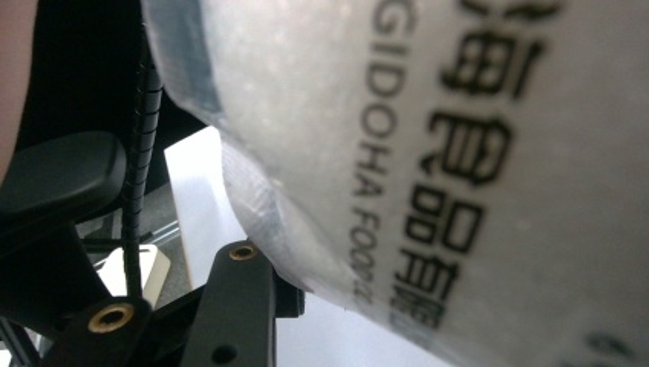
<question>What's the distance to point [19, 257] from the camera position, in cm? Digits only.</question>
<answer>25.3</answer>
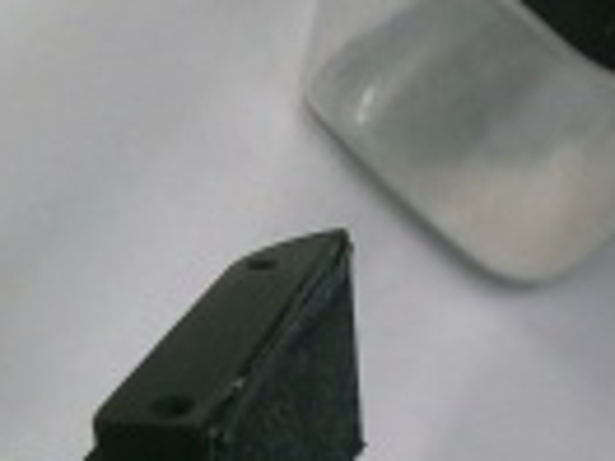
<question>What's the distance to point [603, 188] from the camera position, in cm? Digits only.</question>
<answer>18.3</answer>
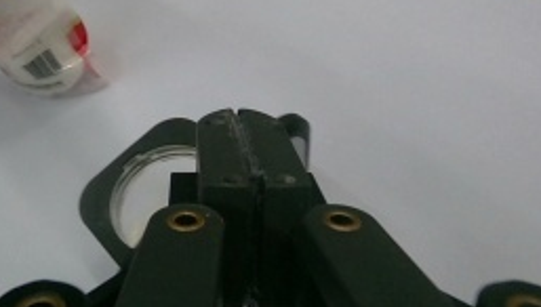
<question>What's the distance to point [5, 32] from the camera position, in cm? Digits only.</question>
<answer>28.6</answer>
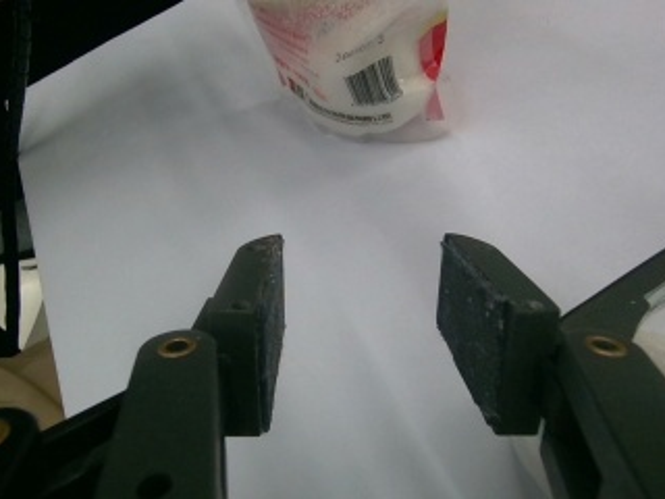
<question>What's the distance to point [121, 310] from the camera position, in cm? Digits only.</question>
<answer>24.1</answer>
